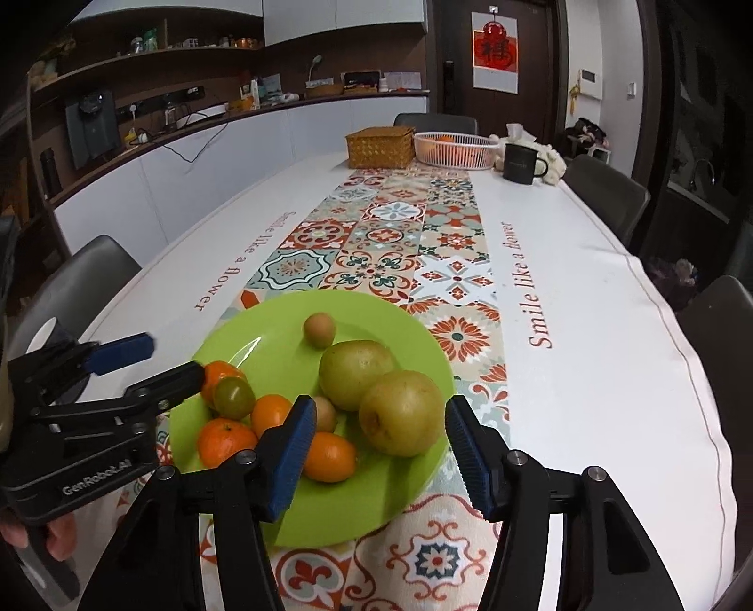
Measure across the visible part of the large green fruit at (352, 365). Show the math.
True size ≈ 4.7 cm
Edge pixels: (326, 396), (375, 341)
Size in the image = √((375 − 326)² + (396 − 341)²) = 74 px
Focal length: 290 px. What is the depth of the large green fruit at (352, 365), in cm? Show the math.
Depth = focal length × true size / size in the image = 290 × 4.7 / 74 = 18.4 cm
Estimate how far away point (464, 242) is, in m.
0.38
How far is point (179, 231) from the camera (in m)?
0.94
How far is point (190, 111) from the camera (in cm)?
100.5
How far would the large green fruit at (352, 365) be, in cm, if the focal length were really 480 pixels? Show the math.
Depth = focal length × true size / size in the image = 480 × 4.7 / 74 = 30.5 cm
